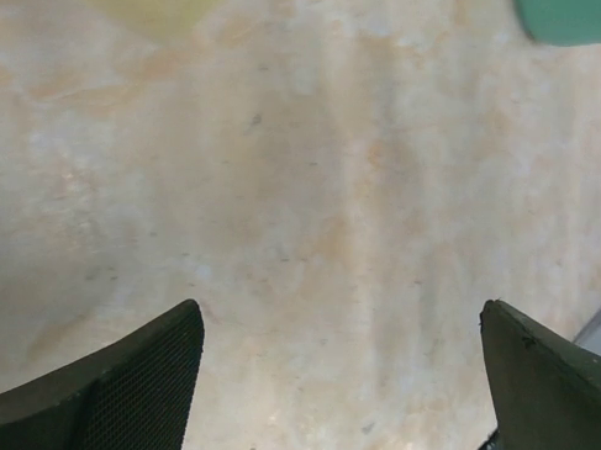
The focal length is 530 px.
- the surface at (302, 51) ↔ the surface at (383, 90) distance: 5.4 cm.
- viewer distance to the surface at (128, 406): 10.1 cm.
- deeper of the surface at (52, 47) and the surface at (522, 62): The surface at (522, 62).
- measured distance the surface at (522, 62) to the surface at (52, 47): 31.0 cm.
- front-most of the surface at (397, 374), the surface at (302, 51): The surface at (302, 51).
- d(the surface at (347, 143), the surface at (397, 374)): 12.4 cm.
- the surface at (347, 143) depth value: 23.6 cm.
